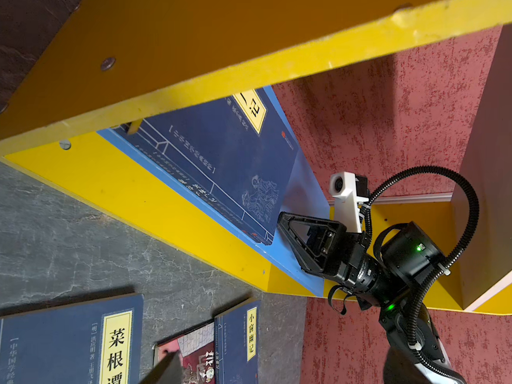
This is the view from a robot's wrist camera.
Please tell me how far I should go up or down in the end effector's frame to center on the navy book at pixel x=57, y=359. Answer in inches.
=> Move 5.0 inches down.
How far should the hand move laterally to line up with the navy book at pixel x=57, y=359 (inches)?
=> Just about 7.9 inches to the left.
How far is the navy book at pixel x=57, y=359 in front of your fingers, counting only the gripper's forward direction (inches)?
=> Roughly 3.8 inches.
